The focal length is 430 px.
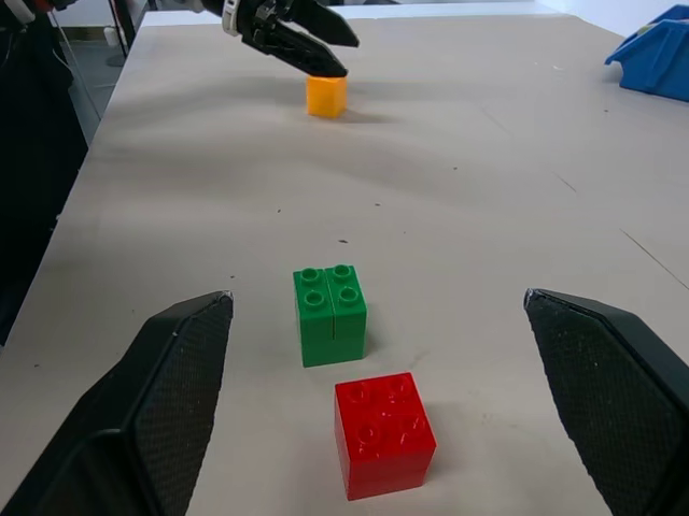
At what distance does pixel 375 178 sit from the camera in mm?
333

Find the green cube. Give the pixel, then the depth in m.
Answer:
(329, 314), 0.180 m

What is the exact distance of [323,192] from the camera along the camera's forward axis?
316mm

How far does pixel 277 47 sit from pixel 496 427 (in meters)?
0.34

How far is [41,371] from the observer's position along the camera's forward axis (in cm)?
19.9

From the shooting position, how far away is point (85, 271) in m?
0.25

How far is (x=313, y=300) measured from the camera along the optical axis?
18.6 centimetres

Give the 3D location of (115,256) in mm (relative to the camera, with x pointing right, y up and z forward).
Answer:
(-138, 1, 260)

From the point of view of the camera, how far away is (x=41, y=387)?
0.633 feet

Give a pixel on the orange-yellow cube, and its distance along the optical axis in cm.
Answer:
[325, 94], 40.3 cm

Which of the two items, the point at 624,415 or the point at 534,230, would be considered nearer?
the point at 624,415

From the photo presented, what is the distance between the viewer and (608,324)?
0.244ft

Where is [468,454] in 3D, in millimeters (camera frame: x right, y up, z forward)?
(52, -80, 172)

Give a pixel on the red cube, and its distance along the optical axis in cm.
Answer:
(382, 432), 13.8 cm

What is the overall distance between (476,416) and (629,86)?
0.52 metres

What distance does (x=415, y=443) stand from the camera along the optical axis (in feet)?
0.44

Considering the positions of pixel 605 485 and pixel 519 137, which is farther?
pixel 519 137

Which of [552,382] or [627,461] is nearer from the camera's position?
[627,461]

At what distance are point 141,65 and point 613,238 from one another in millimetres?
559

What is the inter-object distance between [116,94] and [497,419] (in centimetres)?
48.5
